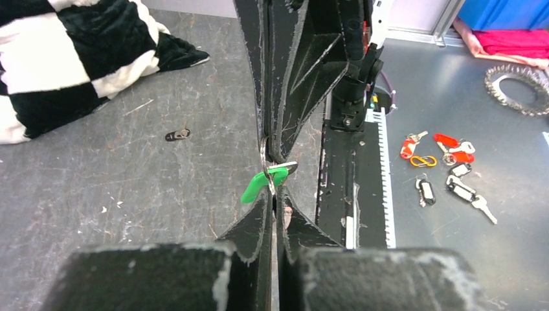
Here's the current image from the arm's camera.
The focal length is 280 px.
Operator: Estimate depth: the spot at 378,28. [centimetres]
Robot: That's 46.7 cm.
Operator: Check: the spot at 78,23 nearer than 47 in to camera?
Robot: yes
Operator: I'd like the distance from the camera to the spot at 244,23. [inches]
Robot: It's 5.4 in away.
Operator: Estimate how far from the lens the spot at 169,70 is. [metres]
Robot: Looks like 0.655 m.
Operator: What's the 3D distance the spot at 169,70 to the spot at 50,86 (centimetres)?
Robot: About 23.6 cm, straight-line.
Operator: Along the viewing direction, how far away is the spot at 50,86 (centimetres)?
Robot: It's roughly 48.2 cm from the lens.
